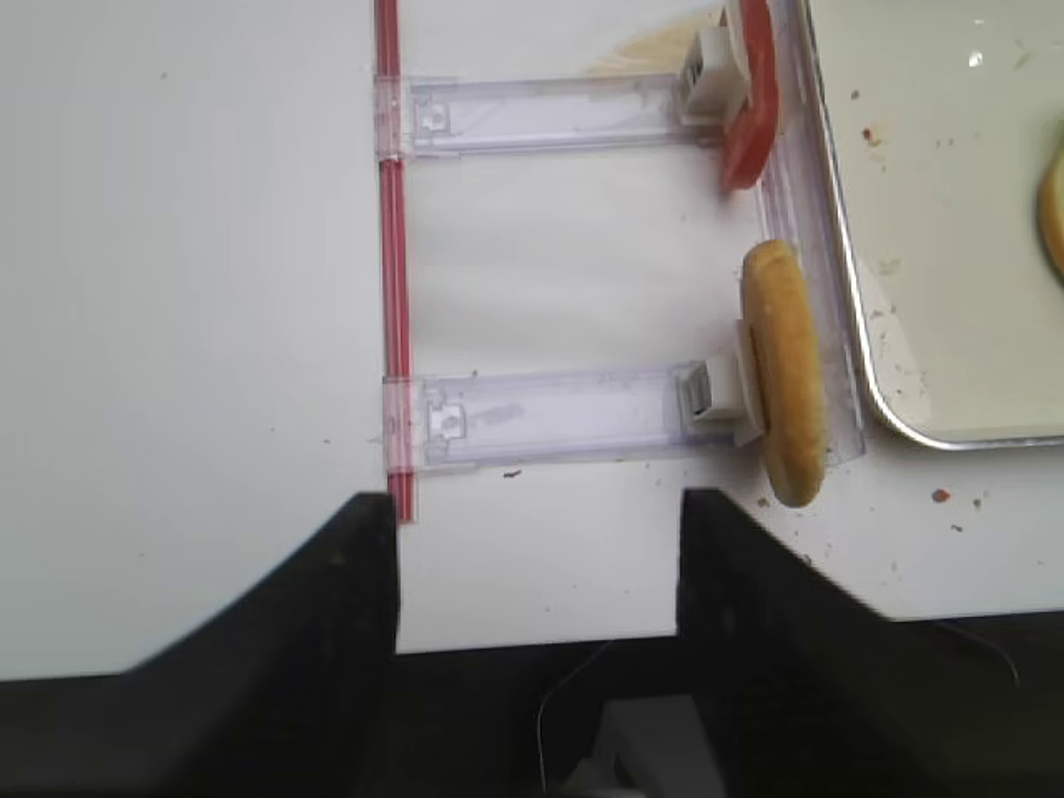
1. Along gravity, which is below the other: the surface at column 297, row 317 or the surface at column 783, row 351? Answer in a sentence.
Of the surface at column 297, row 317 and the surface at column 783, row 351, the surface at column 297, row 317 is lower.
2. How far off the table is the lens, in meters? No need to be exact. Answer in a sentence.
The lens's height over the table is 0.33 metres.
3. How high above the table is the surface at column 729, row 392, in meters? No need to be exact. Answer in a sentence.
The surface at column 729, row 392 is 0.04 metres above the table.
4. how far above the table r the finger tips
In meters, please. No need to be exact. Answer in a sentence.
The fingertips are 0.20 metres off the table.
